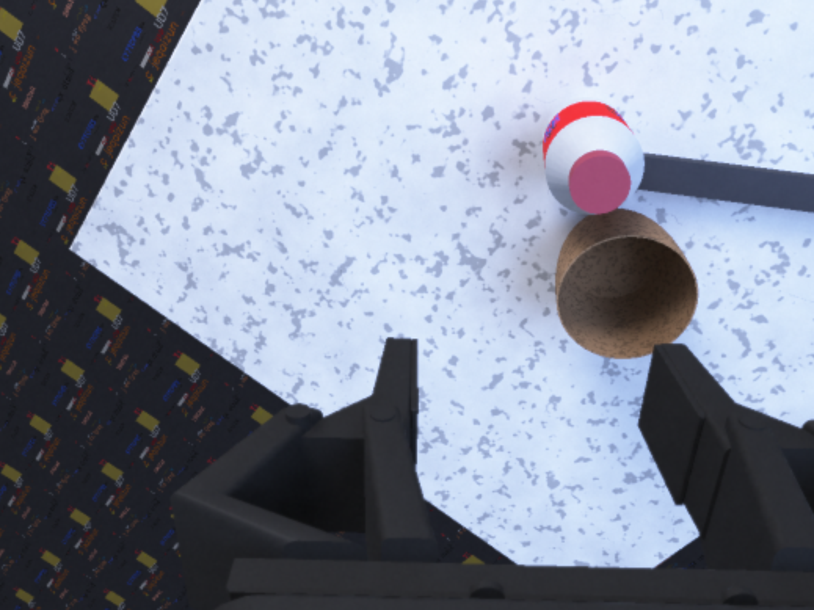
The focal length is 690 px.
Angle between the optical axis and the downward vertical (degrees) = 27
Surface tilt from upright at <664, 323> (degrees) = 2
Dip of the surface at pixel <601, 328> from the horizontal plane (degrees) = 86
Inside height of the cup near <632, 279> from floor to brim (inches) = 3
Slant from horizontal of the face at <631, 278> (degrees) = 0
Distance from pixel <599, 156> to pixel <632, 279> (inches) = 6
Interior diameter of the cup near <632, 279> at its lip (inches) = 3
